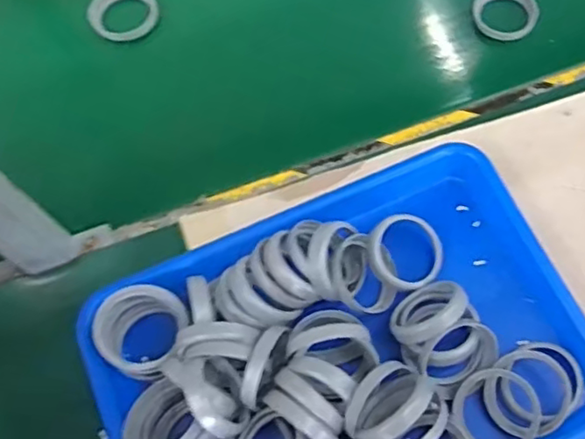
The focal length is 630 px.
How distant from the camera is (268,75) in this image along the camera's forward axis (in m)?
0.798

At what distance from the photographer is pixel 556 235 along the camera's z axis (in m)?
0.495

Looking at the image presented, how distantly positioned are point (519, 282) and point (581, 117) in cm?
17.5

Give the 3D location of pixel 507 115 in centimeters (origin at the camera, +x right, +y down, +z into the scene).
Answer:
(19.3, -9.3, 53.9)

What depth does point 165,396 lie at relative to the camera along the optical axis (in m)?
0.466

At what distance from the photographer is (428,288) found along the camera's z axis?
460mm

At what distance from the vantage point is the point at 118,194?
0.819 metres

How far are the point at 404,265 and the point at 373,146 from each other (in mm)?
117

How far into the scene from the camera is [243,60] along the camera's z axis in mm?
801

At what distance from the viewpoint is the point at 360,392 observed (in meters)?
0.404

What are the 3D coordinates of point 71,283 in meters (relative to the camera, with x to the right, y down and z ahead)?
(-0.166, 0.052, 0.529)

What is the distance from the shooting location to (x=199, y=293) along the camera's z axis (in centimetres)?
44.4

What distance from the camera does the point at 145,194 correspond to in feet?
2.683

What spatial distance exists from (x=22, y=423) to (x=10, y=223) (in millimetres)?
154

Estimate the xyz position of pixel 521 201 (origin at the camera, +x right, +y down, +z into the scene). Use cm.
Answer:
(19.7, -1.6, 51.2)
